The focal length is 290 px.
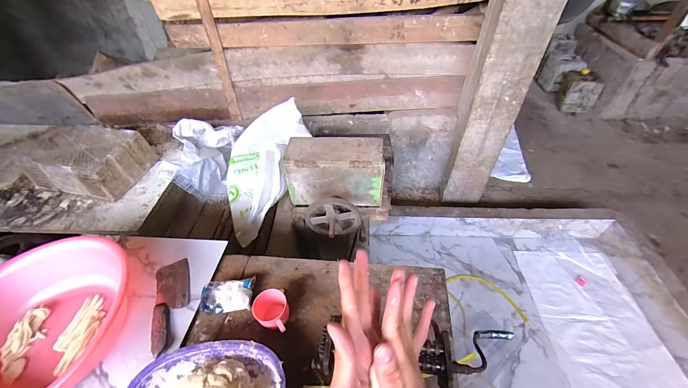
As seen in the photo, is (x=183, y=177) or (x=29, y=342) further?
(x=183, y=177)

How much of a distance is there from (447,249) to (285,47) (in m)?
1.47

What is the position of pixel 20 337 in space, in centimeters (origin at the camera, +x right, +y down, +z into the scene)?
(-74.7, 33.1, 67.2)

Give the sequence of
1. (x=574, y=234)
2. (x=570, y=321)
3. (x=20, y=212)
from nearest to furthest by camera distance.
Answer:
(x=20, y=212) → (x=570, y=321) → (x=574, y=234)

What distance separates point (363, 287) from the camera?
30.2 centimetres

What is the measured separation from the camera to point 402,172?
204.4 cm

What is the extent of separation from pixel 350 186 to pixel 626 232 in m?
1.61

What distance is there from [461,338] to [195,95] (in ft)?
6.38

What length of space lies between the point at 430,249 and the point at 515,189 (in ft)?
2.82

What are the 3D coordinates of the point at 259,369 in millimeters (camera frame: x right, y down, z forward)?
(-175, 364, 605)

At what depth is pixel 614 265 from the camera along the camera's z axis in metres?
1.64

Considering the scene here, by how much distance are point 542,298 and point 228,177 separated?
1.74 metres

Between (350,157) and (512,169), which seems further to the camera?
(512,169)

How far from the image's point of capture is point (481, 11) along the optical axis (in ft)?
4.99

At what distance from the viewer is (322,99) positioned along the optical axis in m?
1.71

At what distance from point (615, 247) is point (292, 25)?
2127 millimetres

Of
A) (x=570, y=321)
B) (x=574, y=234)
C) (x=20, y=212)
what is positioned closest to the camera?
(x=20, y=212)

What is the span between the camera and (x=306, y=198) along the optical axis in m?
1.13

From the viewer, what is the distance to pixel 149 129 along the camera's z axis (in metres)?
1.72

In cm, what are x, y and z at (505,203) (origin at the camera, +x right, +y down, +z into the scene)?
(112.2, 6.6, 201.8)

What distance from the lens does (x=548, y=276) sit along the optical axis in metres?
1.62

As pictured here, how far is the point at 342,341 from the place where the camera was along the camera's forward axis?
0.831 feet

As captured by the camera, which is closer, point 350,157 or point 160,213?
point 350,157
